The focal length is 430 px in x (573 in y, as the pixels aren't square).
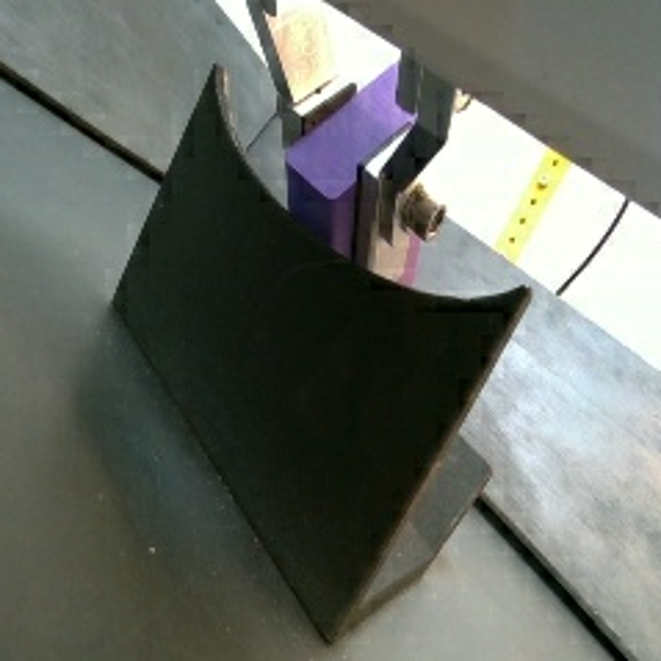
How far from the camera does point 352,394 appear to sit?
4.21 inches

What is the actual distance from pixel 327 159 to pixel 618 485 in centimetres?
29.8

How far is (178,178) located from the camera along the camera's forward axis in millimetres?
151

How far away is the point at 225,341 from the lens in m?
0.129

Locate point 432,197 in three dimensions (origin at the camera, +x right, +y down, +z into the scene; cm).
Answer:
(2.6, -2.5, 11.1)

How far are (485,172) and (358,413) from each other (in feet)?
1.702

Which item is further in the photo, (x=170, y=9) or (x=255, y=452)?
(x=170, y=9)

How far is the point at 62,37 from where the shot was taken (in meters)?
0.344

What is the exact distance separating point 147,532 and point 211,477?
0.103 ft

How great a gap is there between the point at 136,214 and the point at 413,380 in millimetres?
243

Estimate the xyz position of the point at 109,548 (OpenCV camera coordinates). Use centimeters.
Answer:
(-4.2, 3.1, 7.9)

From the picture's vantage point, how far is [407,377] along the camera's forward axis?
0.331ft

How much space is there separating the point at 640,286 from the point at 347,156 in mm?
505

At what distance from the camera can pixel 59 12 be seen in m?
0.344

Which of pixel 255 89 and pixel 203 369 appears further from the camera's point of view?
pixel 255 89

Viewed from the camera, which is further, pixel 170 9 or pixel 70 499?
pixel 170 9

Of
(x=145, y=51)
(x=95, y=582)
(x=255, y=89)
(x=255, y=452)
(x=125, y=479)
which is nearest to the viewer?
(x=95, y=582)

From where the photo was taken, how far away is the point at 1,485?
0.073 metres

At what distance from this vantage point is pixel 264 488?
115 mm

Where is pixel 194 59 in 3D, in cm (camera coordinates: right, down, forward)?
(-15.1, -22.6, 47.7)

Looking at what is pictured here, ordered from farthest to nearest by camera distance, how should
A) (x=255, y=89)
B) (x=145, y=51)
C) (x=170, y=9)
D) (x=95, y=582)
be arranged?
(x=255, y=89)
(x=170, y=9)
(x=145, y=51)
(x=95, y=582)

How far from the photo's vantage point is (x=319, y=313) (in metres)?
0.114

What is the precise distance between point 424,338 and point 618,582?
0.851ft
